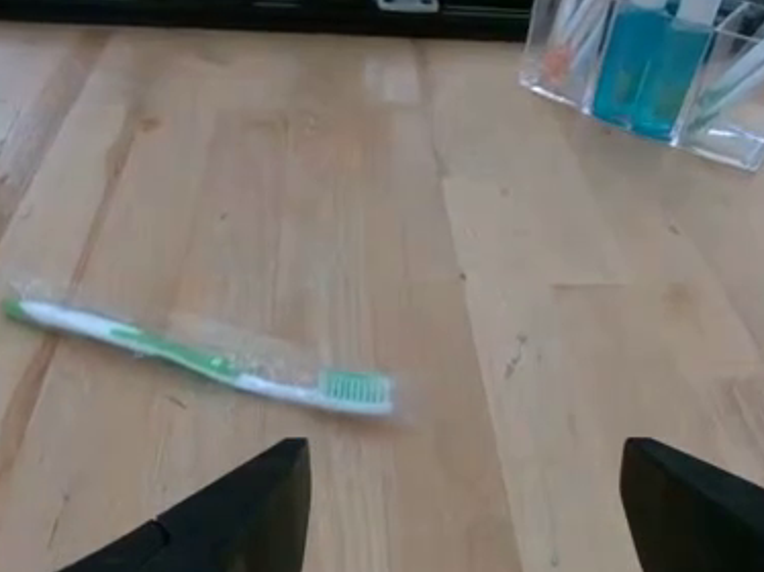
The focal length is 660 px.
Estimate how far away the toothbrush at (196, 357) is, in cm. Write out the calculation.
Physical span ~ 17.5 cm
Edge pixels: (10, 317), (391, 400)
Span in pixels = sqrt((391 - 10)**2 + (400 - 317)**2) = 390 px
Depth = focal length * physical span / span in pixels = 660 * 17.5 / 390 = 29.6 cm
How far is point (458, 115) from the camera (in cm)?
45.2
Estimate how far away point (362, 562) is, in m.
0.227
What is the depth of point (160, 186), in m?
0.368
